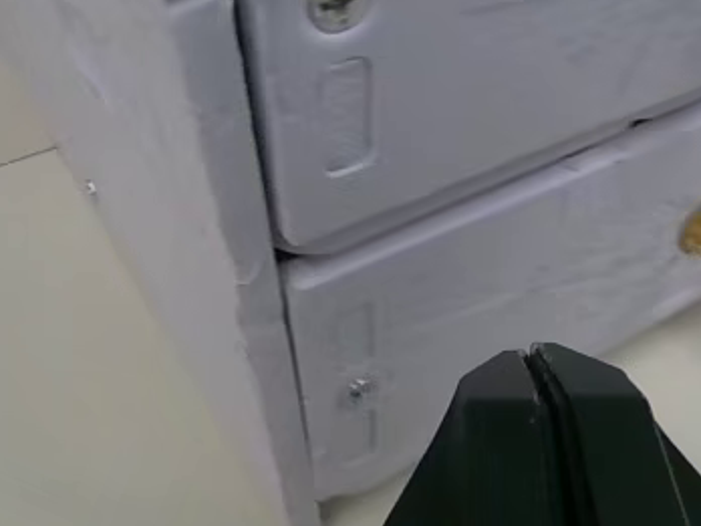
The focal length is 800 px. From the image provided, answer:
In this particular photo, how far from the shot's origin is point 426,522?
0.220 feet

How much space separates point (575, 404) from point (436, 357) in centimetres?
4.2

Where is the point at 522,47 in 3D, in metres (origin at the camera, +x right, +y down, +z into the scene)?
(0.018, -0.023, 0.083)

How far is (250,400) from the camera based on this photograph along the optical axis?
0.108 metres

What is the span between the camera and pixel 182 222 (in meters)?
0.098

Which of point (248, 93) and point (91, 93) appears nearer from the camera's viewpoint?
point (248, 93)

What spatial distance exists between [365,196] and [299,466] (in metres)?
0.047

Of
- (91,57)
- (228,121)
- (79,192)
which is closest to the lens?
(228,121)

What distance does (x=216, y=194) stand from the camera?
0.255 ft

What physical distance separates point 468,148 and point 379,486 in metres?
0.074

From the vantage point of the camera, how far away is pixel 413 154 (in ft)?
0.277

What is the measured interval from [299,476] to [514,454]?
5.4 cm

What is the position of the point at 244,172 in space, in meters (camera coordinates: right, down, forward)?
(-0.010, -0.009, 0.077)

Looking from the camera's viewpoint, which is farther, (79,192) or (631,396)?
(79,192)

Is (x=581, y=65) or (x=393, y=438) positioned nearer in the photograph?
(x=581, y=65)

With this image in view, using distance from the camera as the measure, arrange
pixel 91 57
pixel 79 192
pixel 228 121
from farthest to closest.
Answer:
pixel 79 192 → pixel 91 57 → pixel 228 121

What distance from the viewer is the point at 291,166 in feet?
0.257

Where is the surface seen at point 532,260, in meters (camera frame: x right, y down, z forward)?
(0.026, 0.000, 0.110)

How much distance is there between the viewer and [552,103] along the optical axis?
3.62 inches

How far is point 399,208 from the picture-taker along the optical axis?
0.091m

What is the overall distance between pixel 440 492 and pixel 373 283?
0.103 feet

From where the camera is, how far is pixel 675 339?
156 millimetres

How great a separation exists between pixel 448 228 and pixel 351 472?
4.6cm
